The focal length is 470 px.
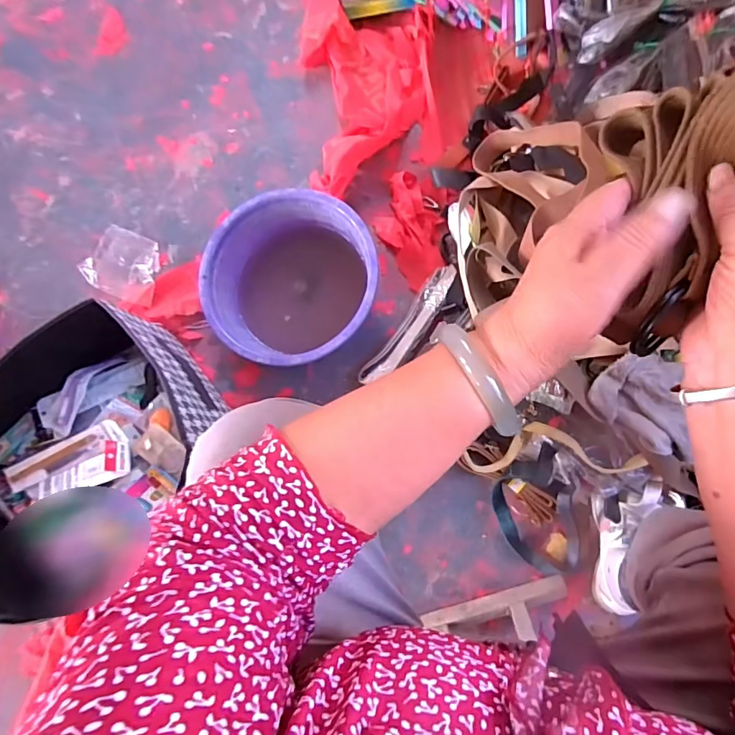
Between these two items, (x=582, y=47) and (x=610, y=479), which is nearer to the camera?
(x=610, y=479)

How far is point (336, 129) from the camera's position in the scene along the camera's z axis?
0.962 metres

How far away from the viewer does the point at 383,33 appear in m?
0.962

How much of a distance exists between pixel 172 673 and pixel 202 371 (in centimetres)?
74.2

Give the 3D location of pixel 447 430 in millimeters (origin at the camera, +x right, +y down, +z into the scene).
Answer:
(46, 36, 256)

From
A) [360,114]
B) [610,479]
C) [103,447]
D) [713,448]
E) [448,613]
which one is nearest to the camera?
[713,448]

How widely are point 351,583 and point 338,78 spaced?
94.4cm

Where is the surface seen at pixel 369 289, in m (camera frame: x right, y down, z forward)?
(0.011, -0.120, 0.758)

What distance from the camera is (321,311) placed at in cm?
87.9

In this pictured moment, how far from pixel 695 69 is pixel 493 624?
0.893m

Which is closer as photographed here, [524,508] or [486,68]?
[524,508]

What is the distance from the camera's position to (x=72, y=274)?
1042mm

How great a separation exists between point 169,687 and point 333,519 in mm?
100

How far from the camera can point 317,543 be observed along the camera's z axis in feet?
0.850

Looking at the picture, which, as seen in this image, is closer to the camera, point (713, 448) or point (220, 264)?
point (713, 448)

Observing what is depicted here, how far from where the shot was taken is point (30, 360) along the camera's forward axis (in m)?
0.801

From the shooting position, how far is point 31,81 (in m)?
1.147

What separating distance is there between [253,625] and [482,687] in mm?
134

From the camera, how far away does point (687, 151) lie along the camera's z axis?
0.765ft

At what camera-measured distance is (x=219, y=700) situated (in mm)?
195

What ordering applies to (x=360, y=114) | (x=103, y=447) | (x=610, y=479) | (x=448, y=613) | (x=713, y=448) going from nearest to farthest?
(x=713, y=448) → (x=610, y=479) → (x=448, y=613) → (x=103, y=447) → (x=360, y=114)

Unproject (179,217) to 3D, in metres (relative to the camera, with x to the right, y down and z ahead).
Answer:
(-0.353, -0.287, 1.001)

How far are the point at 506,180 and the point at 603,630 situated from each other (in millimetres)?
610
